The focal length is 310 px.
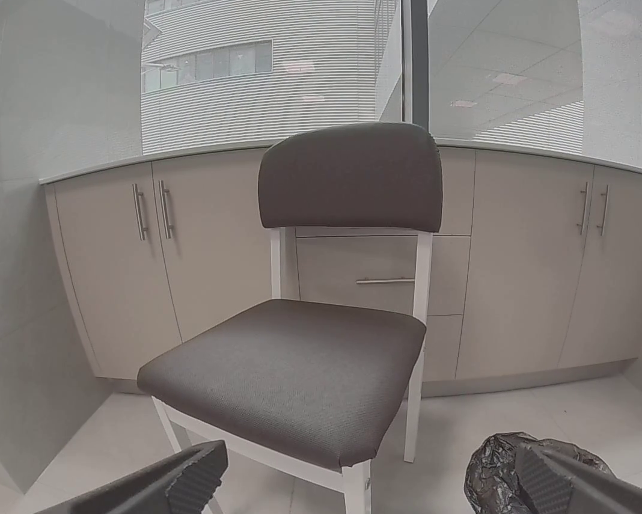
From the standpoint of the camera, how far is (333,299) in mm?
817

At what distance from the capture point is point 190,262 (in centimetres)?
81.6

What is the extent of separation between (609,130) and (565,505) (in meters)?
1.566

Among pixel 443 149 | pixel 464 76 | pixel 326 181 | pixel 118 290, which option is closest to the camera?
pixel 326 181

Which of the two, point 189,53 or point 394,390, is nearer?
point 394,390

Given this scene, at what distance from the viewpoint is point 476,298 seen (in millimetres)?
781

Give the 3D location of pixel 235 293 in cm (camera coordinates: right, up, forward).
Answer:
(-23.0, -9.5, 82.9)

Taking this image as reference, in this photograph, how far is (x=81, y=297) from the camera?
2.850ft

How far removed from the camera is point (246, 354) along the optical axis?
0.447m

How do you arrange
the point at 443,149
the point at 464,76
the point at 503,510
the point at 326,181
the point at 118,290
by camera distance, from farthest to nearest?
the point at 464,76, the point at 118,290, the point at 443,149, the point at 326,181, the point at 503,510

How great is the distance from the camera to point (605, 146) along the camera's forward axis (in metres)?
0.971

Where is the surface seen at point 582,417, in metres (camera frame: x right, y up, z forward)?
(0.833, -0.502, 0.699)

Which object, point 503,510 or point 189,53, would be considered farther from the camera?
point 189,53

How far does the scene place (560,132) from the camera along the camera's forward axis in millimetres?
1099

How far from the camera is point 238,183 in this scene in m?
0.754

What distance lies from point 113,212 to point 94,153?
464mm

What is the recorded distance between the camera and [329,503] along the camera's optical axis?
0.590 metres

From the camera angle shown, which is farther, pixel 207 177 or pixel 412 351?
pixel 207 177

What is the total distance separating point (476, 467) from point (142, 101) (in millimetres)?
1639

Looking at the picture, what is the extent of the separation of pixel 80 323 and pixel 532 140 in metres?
1.849

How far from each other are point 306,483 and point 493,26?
5.747 feet

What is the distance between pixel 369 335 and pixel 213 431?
280 mm

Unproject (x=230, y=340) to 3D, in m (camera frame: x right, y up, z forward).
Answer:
(-0.151, -0.134, 0.496)
